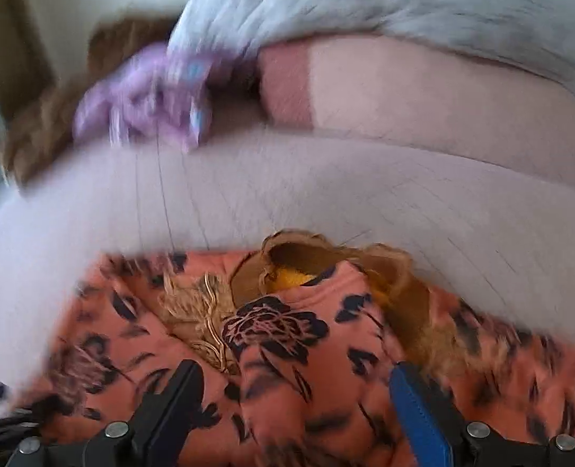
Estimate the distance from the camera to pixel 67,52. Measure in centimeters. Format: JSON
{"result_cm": 80.1}

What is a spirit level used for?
A spirit level is used to check whether a surface is level or upright.

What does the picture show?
A robot's gripper is over a piece of patterned fabric lying on a pale, sheet-like surface, with more soft items in the background.

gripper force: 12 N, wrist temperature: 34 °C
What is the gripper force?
The gripper force is 12 N.

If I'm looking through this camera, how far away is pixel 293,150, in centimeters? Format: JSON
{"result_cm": 41.3}

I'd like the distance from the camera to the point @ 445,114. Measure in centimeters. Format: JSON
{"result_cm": 36.3}

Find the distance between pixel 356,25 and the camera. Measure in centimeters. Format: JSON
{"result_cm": 32.6}

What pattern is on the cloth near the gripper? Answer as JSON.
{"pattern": "dark floral-like blotches"}

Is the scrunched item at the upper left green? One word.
Purple

